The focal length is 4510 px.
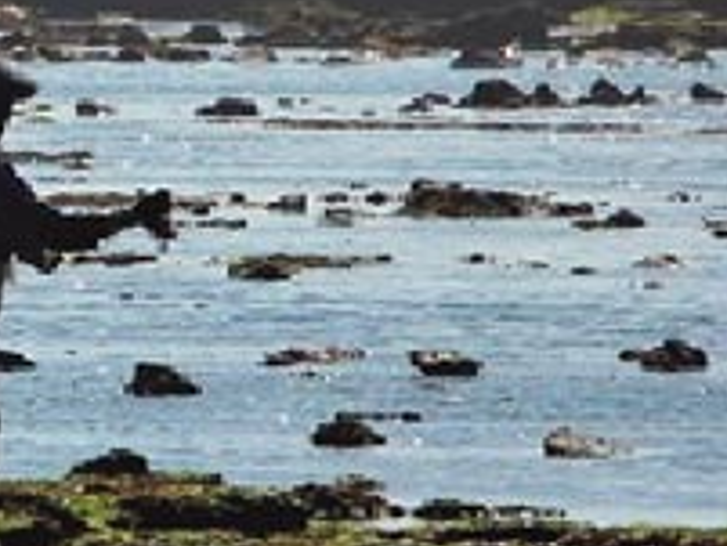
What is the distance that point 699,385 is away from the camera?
5351 cm

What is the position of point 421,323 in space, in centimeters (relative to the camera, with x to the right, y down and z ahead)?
(80, 70, 6279)

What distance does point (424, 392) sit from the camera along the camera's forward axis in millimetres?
51926

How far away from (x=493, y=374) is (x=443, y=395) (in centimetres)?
334

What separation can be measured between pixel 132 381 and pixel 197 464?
9449 mm

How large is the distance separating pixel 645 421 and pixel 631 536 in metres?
12.7

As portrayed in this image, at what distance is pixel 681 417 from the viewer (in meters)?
49.2

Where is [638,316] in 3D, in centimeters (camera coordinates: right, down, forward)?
(391, 61, 6477)

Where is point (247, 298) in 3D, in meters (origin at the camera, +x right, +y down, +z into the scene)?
(-1.72, 0.38, 67.36)

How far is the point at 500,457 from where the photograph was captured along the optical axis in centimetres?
4415

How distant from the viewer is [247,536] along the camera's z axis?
35777 mm

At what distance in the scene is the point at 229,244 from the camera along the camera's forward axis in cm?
7963

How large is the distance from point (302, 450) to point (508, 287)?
84.9 feet

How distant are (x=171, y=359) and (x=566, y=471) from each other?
14.1 meters

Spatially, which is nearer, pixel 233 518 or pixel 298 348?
pixel 233 518

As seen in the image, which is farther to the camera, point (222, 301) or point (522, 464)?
point (222, 301)

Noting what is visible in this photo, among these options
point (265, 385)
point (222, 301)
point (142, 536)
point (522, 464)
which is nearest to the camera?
point (142, 536)

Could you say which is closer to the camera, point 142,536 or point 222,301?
point 142,536

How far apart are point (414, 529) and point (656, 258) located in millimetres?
40461

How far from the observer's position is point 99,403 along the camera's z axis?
49.6 metres

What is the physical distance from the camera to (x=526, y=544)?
3566cm

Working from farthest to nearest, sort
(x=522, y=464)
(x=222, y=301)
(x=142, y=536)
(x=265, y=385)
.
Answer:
1. (x=222, y=301)
2. (x=265, y=385)
3. (x=522, y=464)
4. (x=142, y=536)

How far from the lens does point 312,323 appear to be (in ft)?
205
